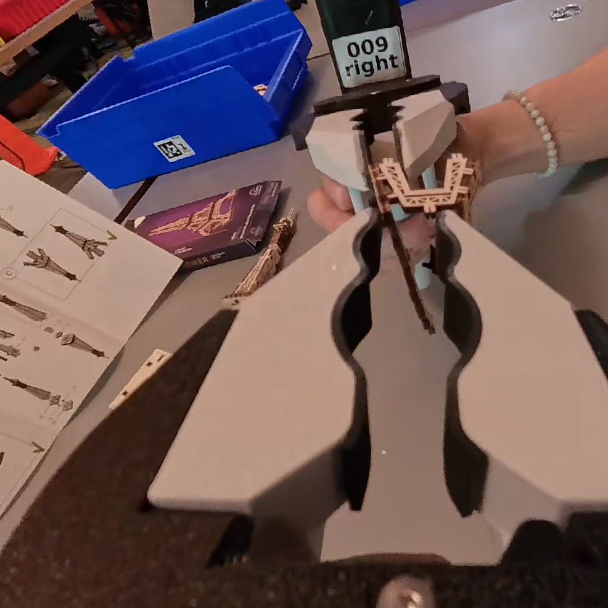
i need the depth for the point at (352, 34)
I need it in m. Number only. 0.27
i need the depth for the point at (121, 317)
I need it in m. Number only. 0.48
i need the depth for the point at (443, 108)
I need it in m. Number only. 0.19
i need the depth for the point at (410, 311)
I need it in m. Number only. 0.34
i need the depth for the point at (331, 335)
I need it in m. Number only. 0.09
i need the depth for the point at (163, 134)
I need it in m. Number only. 0.62
